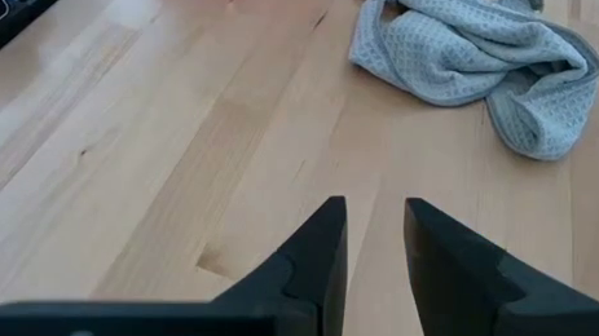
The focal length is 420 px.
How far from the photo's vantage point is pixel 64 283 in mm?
254

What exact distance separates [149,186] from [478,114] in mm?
259

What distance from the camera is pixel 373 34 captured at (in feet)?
1.19

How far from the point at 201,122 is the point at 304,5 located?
0.549ft

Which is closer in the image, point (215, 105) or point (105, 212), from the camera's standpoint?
point (105, 212)

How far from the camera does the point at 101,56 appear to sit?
35.6cm

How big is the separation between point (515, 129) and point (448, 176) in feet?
0.23

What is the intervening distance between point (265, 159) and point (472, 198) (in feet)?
0.50

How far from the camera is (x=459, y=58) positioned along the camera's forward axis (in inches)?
13.52

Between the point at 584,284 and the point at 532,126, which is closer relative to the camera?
the point at 584,284

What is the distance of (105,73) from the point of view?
13.60 inches

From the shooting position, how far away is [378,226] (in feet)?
0.92

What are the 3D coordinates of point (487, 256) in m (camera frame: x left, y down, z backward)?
(-0.033, 0.015, -0.071)

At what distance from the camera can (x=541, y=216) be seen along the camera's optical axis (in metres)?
0.29

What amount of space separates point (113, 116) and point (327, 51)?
18.3cm

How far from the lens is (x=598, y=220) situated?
0.29 meters

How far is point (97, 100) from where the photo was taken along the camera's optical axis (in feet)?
1.08

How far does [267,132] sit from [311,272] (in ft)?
0.84

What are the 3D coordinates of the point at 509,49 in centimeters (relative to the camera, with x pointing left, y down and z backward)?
(-17.9, -10.1, -34.5)

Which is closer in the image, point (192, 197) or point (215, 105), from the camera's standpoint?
point (192, 197)

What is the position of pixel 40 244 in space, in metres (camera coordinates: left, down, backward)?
(0.156, 0.046, -0.266)
